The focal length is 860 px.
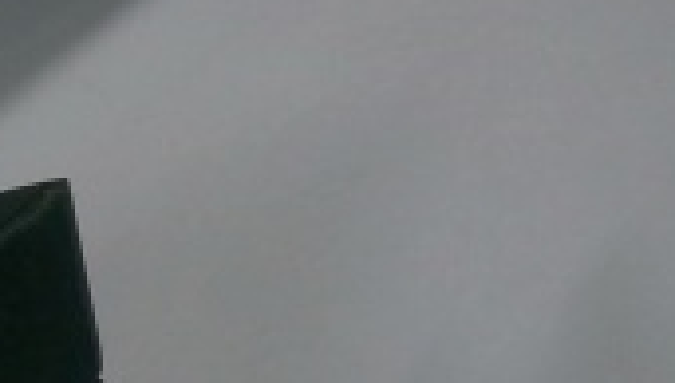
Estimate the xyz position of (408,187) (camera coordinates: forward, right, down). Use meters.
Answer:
(0.178, 0.015, -0.001)

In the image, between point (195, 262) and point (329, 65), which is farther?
point (329, 65)

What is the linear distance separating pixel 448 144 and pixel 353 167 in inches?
0.83

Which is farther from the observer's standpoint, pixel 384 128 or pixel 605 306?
pixel 384 128

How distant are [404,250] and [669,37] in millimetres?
84

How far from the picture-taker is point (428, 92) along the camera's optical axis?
0.634ft

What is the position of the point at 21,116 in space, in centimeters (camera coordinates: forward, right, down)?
(20.4, -7.0, -1.7)

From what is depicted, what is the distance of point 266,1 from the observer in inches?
8.55

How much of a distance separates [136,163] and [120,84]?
0.082 ft

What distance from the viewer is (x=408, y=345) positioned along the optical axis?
0.514 ft

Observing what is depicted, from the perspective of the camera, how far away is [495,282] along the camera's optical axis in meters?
0.162

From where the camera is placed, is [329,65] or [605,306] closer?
[605,306]

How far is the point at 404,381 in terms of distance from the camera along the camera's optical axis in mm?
152

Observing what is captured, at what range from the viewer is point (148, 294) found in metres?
0.171

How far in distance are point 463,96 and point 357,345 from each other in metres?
0.065

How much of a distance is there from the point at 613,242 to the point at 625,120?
32mm

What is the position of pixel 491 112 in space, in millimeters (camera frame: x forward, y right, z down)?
(188, 34, -17)

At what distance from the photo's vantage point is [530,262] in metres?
0.164

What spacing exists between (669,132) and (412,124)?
0.055 m

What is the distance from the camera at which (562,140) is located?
181mm

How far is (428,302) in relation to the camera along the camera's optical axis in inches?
6.35
